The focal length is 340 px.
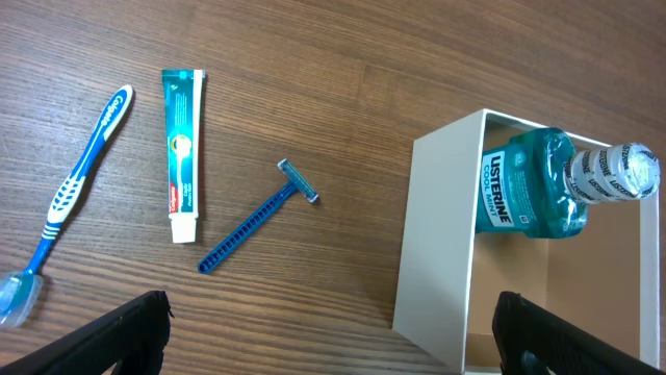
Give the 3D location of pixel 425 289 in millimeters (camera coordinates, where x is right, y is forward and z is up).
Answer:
(74, 272, -81)

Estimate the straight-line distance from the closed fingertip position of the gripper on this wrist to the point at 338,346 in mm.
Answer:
228

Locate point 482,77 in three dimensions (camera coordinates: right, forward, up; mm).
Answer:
(167, 377, 124)

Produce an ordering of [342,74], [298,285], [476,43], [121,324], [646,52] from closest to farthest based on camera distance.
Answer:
[121,324]
[298,285]
[342,74]
[476,43]
[646,52]

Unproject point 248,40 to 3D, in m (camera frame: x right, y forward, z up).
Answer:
(-0.078, 0.305, 0.134)

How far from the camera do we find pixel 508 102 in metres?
0.383

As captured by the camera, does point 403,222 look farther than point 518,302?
Yes

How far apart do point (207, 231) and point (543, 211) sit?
0.249m

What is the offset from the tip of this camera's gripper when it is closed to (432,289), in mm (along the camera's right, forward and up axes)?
(77, 165, -44)

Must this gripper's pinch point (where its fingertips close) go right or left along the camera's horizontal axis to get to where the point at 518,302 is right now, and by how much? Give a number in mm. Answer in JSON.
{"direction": "right", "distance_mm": 47}

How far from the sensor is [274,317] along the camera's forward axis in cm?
28.5

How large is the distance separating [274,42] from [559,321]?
0.308 m

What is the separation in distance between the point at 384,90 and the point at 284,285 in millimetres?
211

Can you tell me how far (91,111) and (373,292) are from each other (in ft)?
0.917

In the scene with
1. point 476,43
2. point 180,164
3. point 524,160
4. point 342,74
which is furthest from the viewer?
point 476,43

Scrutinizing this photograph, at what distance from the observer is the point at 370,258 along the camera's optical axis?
1.033 ft

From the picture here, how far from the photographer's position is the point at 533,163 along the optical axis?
223 mm

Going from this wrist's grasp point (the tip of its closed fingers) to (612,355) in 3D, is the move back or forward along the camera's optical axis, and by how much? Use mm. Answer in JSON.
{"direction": "back", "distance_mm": 35}

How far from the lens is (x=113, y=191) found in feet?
0.857

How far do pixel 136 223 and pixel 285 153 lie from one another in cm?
13.2

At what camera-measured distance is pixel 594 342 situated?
65mm

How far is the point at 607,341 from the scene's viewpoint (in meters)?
0.301

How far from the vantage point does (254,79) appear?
30.3 cm

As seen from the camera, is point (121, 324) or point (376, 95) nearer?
point (121, 324)

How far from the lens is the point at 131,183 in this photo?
0.265 m

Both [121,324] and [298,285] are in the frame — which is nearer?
[121,324]

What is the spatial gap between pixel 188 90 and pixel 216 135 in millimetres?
43
